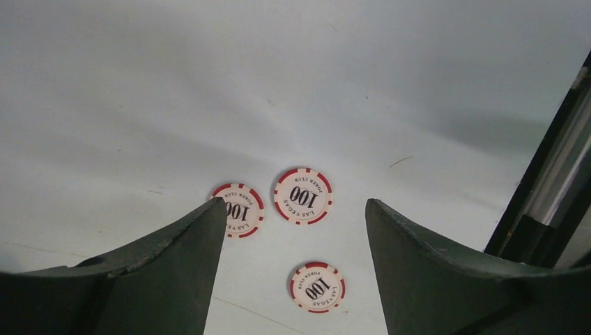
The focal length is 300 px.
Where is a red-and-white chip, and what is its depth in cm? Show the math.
Pixel: (302, 195)
Opposite edges: (274, 196), (332, 196)
Apparent size = 332 − 274 = 58 px
Real size ≈ 4.0 cm
Distance = focal length × real size / apparent size = 300 × 4.0 / 58 = 20.7 cm
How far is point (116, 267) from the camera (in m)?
0.066
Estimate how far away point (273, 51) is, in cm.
19.1
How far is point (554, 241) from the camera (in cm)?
19.6
